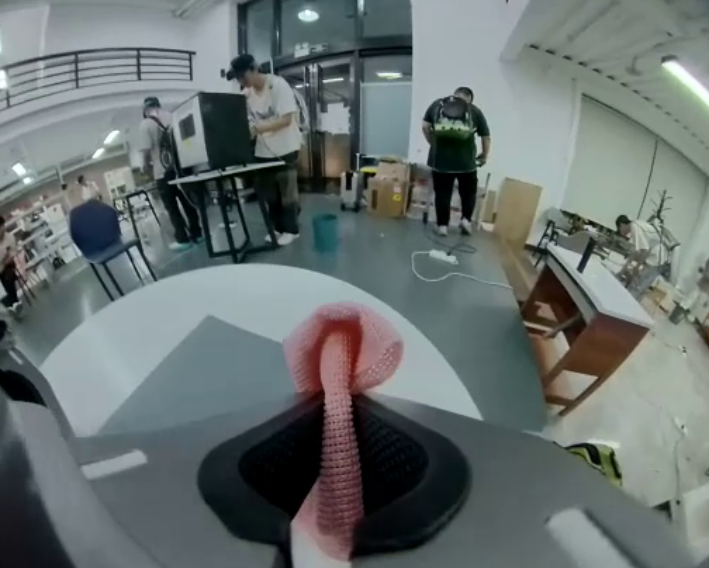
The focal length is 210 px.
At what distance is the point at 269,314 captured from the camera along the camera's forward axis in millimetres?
232

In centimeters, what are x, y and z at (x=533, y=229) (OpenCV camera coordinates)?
(283.9, -85.3, 279.0)

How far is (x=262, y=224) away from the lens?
2.480 meters

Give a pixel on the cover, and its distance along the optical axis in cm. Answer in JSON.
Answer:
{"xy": [193, 367], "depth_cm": 15.0}

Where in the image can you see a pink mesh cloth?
(336,383)

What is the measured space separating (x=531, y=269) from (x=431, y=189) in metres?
1.663

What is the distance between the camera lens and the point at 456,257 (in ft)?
6.474

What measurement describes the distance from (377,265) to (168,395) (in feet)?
5.639

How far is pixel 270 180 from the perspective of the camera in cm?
173.2

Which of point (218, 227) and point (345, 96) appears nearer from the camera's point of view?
point (218, 227)

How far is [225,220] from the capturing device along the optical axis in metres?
1.408

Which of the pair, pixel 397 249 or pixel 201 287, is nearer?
pixel 201 287

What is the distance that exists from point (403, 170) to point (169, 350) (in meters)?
3.177

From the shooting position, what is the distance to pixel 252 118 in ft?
4.280

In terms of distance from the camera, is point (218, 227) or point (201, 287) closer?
point (201, 287)

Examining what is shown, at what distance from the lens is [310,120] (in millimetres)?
3300

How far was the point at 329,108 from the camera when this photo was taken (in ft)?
10.413

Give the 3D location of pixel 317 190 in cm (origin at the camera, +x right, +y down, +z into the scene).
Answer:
(-72.4, -186.3, 398.1)

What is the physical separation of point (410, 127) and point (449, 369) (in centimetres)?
398.6
